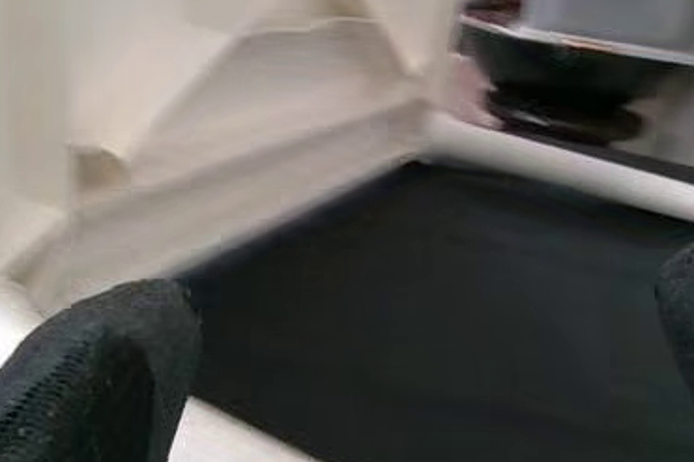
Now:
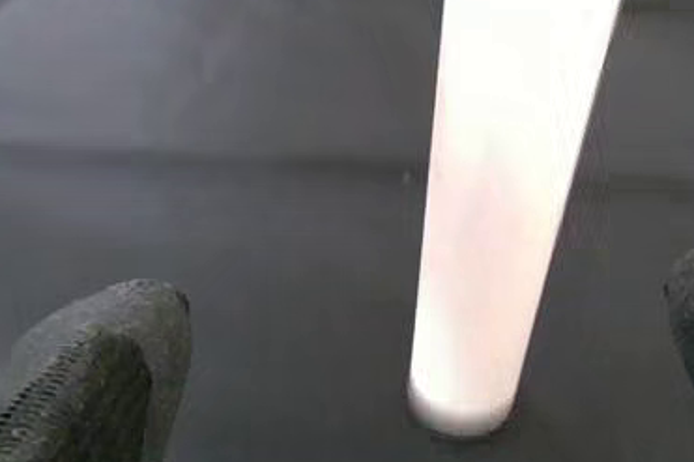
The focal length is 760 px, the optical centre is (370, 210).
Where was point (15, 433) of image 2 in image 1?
on the gripper
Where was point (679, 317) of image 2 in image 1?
on the gripper
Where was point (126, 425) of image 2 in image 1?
on the gripper
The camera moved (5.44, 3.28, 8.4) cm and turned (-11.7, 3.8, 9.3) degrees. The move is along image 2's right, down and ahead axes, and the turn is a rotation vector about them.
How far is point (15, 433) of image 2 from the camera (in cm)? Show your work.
In image 1: it moves with the camera, so can't triangulate
Estimated depth ≈ 6.5 cm
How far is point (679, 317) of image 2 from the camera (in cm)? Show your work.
In image 1: it moves with the camera, so can't triangulate
Estimated depth ≈ 9.8 cm
